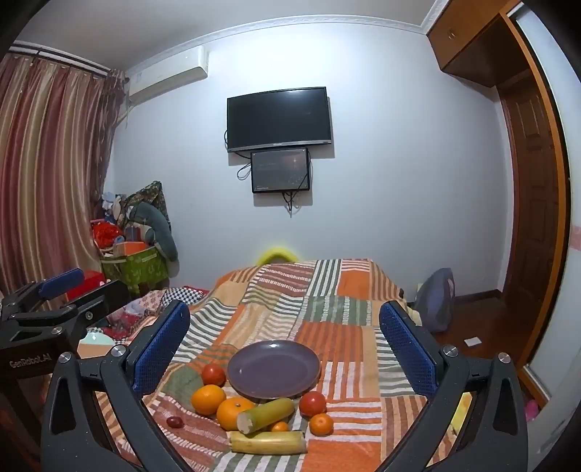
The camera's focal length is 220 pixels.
(1) depth check: the spot at column 229, row 266 beyond the spot at column 254, row 169?
Solution: yep
(2) distance camera the spot at column 249, row 359
(Unit: meters) Roughly is fine.
Solution: ~0.5m
(3) What's the difference between how far the spot at column 350, row 220 is and how far the spot at column 173, row 344 is from the camera? (Unit: meters) Roughly is fine.
Solution: ~1.4m
(4) Q: distance between the spot at column 209, row 140 and the spot at column 165, row 116? (Unit: meters) Roughly is fine.
Solution: ~0.6m
